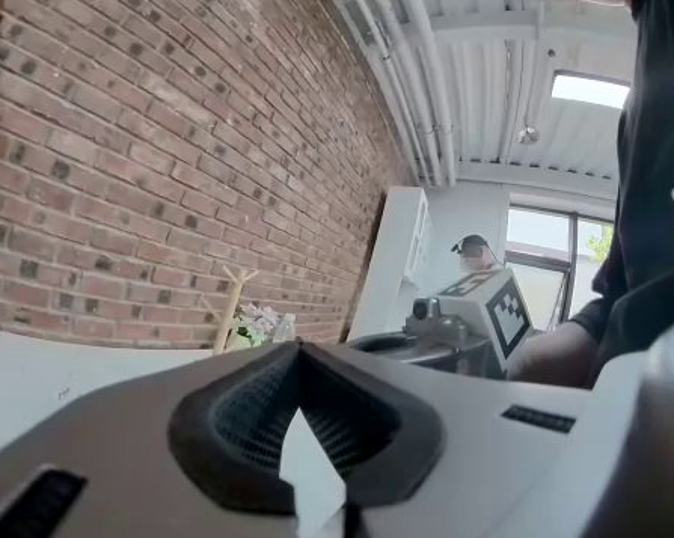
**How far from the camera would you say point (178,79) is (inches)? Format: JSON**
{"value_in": 15.4}

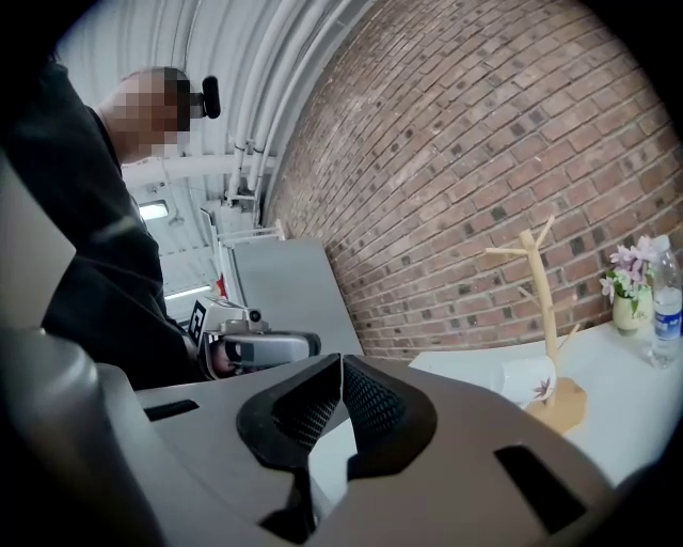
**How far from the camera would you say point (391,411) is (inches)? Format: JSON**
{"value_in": 2.4}

